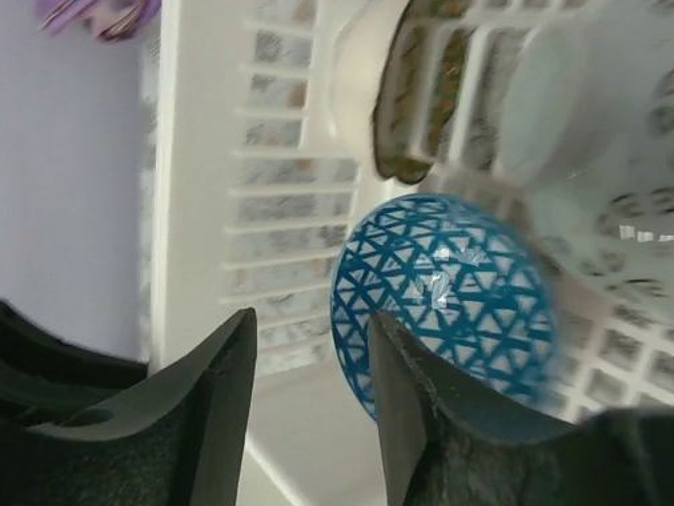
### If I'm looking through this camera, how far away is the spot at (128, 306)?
Around 30.2 in.

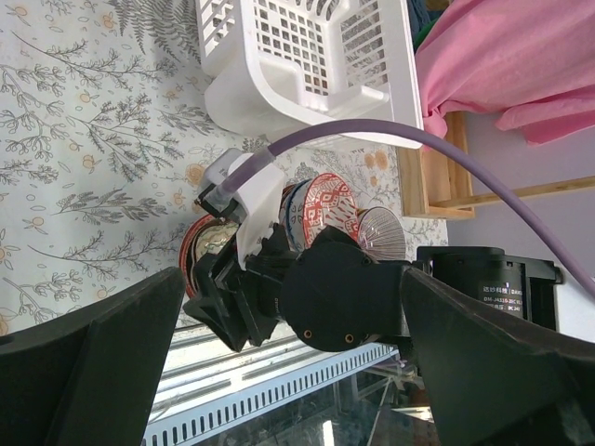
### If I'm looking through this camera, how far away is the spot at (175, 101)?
Around 17.2 in.

